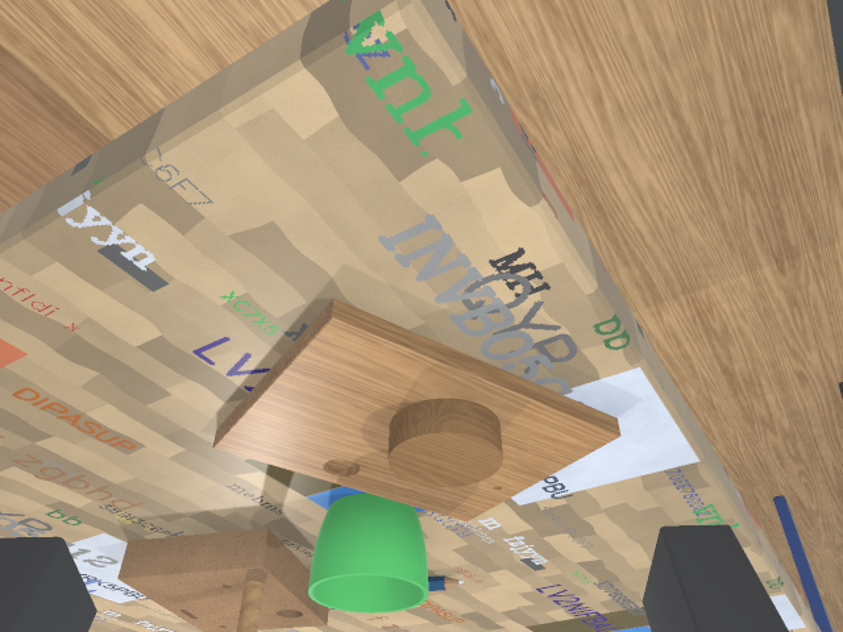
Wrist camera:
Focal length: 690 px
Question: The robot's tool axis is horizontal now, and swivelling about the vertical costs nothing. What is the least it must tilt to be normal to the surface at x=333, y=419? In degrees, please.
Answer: ~90°

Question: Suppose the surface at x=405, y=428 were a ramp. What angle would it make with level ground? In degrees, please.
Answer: ~90°

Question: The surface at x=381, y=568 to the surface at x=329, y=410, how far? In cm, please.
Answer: ~10.6 centimetres

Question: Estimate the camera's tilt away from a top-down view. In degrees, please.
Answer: ~50°

